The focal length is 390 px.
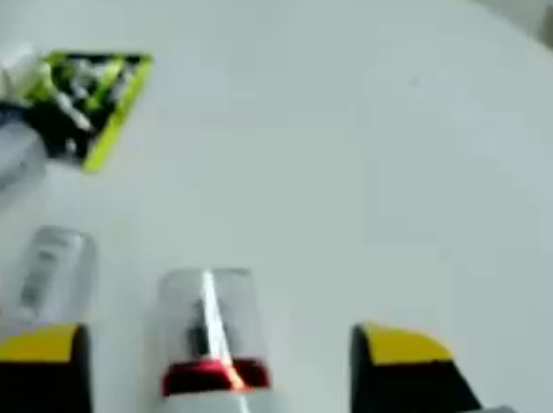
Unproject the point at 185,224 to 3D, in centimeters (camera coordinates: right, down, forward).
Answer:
(-4.9, 1.0, 21.2)

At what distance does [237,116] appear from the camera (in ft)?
0.921

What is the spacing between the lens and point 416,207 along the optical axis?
0.261 m

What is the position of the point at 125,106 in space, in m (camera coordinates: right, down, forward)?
(-0.106, -0.069, 0.258)

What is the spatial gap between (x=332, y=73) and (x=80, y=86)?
0.223 m

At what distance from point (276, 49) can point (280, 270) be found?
0.240 m

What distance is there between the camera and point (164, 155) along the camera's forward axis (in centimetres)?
24.1

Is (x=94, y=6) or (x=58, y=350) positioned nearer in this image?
(x=58, y=350)

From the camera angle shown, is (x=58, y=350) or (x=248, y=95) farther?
(x=248, y=95)

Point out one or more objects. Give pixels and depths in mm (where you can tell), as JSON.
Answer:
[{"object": "white tabletop", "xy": [434, 140], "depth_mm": 320}, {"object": "clear cap", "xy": [209, 319]}, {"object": "small clear bottle", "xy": [47, 270]}]

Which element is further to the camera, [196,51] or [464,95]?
[464,95]

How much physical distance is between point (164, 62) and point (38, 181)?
15.9 cm

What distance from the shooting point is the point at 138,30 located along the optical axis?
337mm

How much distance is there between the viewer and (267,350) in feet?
0.585

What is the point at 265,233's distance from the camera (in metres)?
0.221

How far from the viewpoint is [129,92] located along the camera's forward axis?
0.267 metres

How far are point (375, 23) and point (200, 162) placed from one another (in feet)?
1.173

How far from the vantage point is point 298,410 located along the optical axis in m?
0.163
